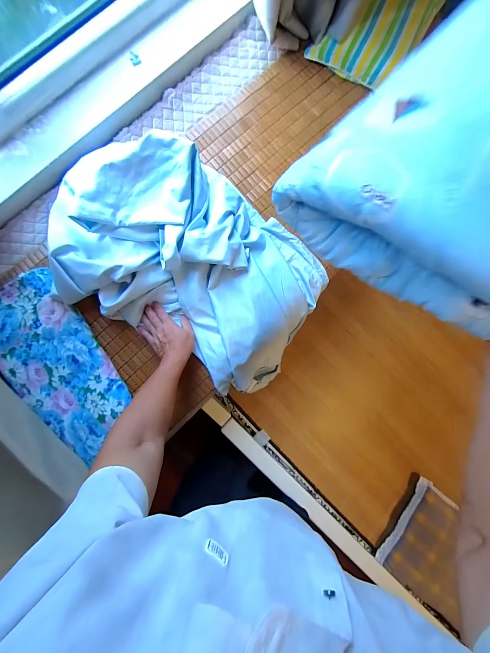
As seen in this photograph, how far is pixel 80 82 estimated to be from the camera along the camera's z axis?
72.9 cm

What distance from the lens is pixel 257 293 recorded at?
2.269 ft

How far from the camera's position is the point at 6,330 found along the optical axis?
63.9 centimetres

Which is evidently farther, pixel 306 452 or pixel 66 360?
pixel 306 452

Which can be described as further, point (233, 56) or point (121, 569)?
point (233, 56)

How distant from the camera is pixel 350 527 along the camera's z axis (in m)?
0.97

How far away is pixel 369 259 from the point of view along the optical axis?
0.34 meters

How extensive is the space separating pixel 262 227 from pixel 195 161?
222 mm

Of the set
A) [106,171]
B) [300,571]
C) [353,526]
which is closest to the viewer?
[300,571]

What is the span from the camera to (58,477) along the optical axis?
57.5cm

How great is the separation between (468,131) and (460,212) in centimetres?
10.4

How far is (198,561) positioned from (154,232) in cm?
63.3

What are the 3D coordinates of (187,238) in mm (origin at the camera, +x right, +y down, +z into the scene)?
(-132, -204, 623)

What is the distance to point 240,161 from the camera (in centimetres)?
76.3

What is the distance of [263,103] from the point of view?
758 mm

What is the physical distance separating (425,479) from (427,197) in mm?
1075

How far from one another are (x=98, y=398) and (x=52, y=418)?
0.389 ft

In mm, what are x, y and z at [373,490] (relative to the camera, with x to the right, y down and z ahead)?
(481, 614, 1012)

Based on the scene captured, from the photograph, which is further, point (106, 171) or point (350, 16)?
point (350, 16)

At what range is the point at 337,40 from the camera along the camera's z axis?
72.7 centimetres

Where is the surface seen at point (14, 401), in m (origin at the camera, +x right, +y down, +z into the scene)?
(-0.529, 0.173, 0.617)

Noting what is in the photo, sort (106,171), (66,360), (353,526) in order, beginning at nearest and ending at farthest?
(106,171), (66,360), (353,526)

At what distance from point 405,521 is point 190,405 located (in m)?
0.89
